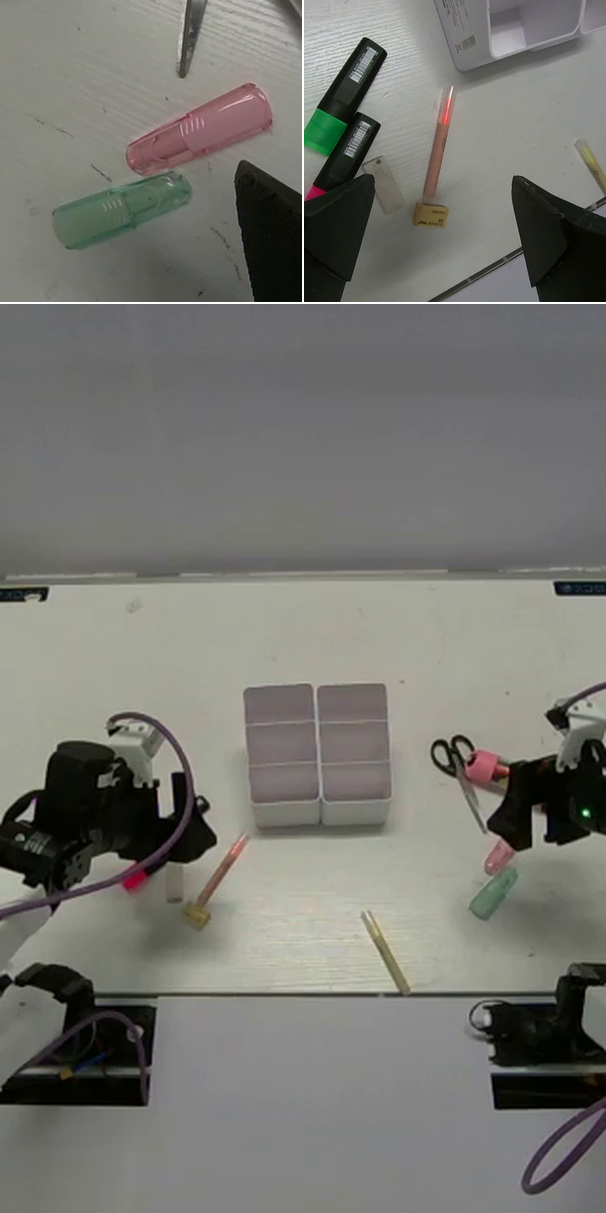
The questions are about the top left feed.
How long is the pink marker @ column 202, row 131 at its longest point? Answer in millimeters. 87 mm
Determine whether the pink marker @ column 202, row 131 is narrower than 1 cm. no
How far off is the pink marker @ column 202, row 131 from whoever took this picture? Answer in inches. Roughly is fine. 10 in
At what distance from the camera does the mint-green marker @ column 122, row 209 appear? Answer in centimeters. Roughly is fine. 26 cm
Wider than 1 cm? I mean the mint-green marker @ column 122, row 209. yes
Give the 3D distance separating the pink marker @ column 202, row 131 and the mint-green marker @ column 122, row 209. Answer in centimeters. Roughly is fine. 6 cm
